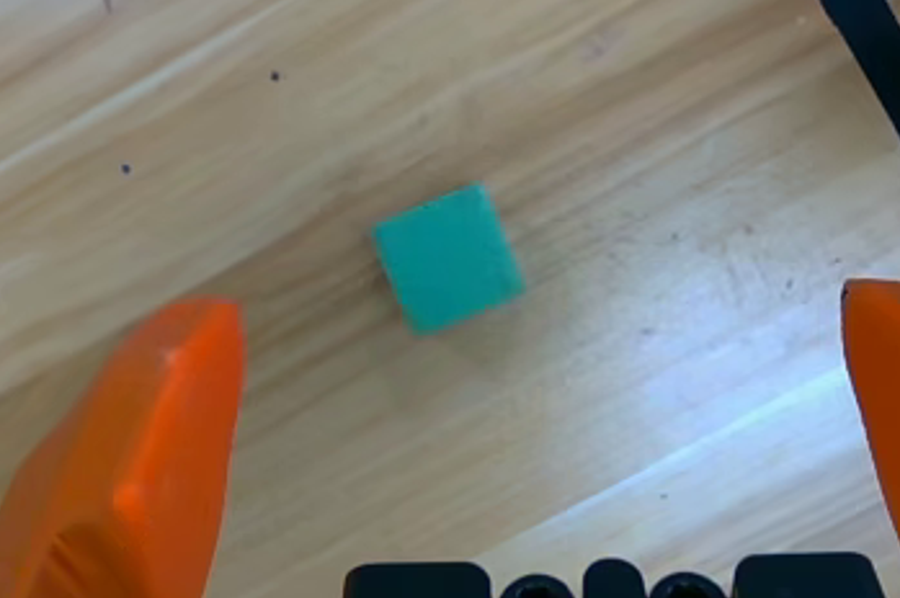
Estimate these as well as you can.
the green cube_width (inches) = 1.5
